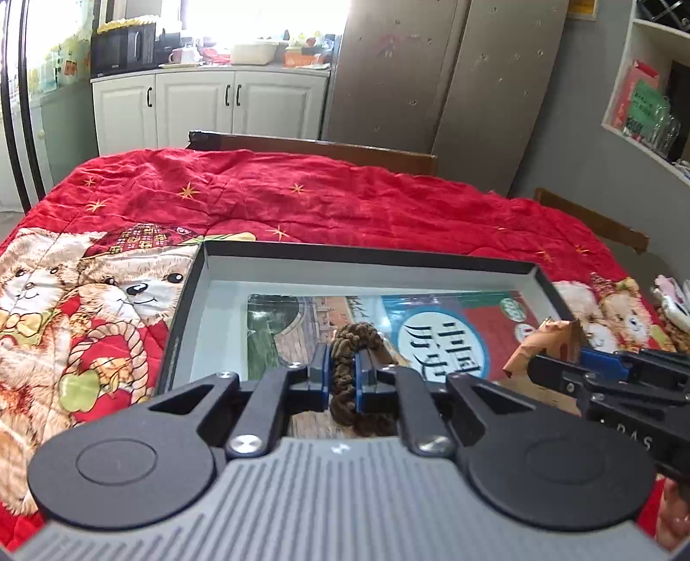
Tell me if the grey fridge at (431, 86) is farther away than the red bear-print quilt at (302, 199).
Yep

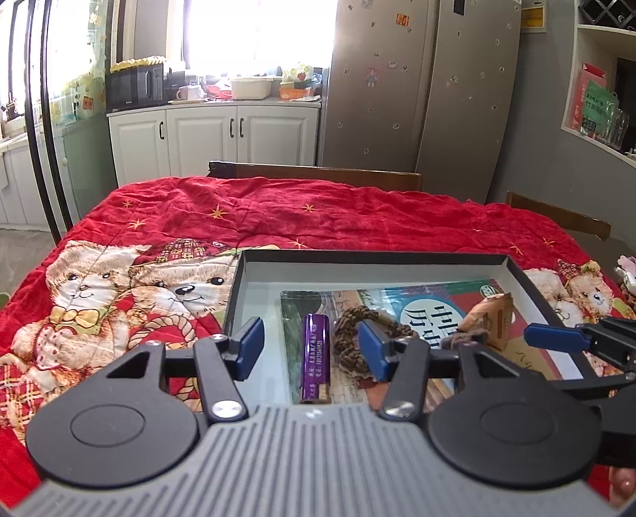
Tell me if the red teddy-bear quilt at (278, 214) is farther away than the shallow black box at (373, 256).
Yep

